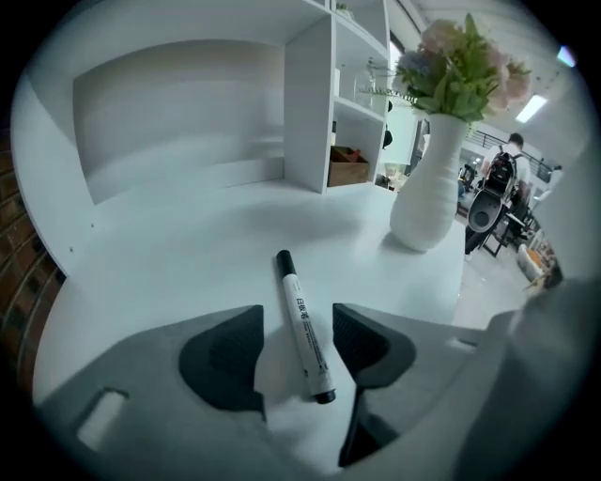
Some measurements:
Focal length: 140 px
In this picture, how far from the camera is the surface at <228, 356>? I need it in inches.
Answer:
2.0 in
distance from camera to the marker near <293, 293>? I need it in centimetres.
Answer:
12.3 cm
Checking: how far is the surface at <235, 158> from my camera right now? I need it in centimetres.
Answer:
48.3 cm
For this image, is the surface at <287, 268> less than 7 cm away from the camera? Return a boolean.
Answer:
false
